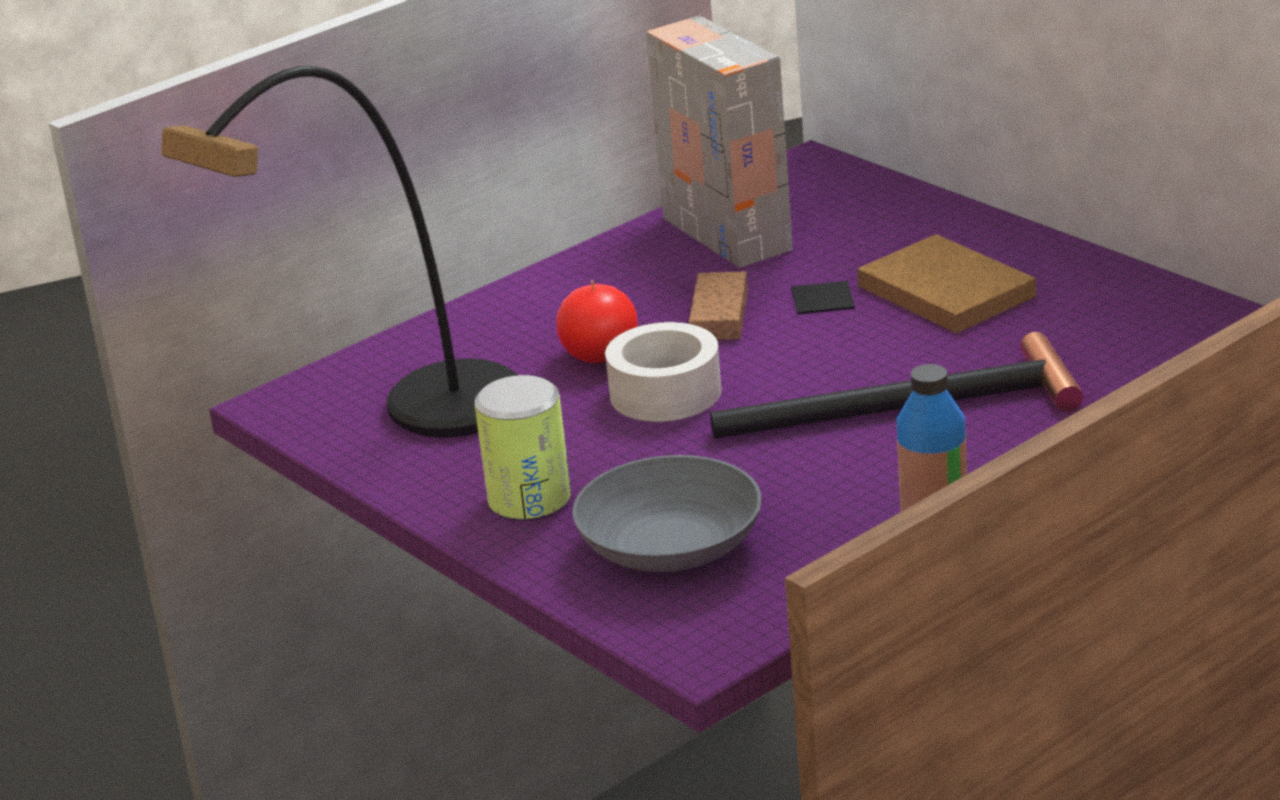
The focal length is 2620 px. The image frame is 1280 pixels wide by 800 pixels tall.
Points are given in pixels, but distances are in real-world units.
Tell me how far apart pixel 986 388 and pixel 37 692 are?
5.844ft

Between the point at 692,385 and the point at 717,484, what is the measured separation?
168 mm

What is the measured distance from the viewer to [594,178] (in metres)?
3.022

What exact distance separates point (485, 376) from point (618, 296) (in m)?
0.150

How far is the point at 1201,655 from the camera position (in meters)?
2.235

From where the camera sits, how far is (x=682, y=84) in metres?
2.687

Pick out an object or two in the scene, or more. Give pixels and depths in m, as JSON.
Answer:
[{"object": "box", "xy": [720, 303], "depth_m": 2.593}]

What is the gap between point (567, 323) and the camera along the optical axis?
2.520m

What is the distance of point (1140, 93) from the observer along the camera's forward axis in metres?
2.555

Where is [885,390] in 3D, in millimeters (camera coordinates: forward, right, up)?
(2408, 226, 9)

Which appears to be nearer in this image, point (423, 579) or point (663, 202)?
point (663, 202)

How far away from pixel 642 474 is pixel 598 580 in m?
0.129

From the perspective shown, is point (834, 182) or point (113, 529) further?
point (113, 529)

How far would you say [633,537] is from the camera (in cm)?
226.4

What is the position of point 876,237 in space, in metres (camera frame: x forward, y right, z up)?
(2.741, 0.247, 0.170)

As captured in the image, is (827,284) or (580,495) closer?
(580,495)

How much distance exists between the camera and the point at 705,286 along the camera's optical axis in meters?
2.628

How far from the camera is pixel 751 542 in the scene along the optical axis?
2.248m
